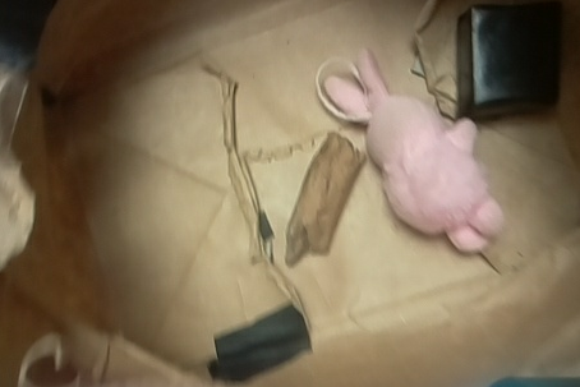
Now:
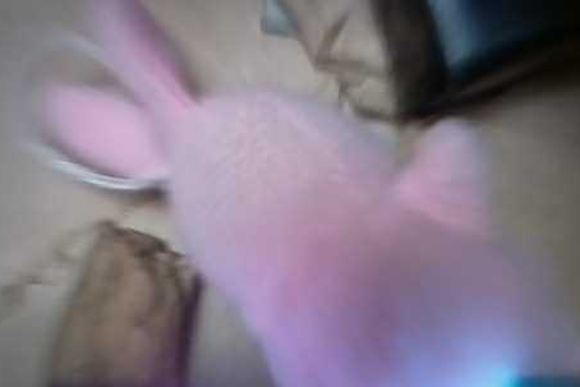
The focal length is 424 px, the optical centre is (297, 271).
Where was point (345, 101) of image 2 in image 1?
[437, 107]
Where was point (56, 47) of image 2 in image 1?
[329, 59]
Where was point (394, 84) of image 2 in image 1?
[456, 106]
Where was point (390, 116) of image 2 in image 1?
[452, 118]
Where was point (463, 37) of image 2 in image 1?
[482, 92]
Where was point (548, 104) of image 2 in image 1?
[518, 127]
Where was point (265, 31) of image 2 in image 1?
[412, 72]
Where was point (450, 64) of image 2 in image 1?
[475, 100]
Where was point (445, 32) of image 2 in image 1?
[476, 91]
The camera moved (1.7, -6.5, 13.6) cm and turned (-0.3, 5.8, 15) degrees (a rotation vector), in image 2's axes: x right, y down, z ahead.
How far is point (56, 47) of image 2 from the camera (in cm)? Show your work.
Match in image 1: (329, 59)
Lens distortion: too large to triangulate
Depth ≈ 8.6 cm
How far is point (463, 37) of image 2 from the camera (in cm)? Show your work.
Match in image 1: (482, 92)
Lens distortion: too large to triangulate
Depth ≈ 6.3 cm
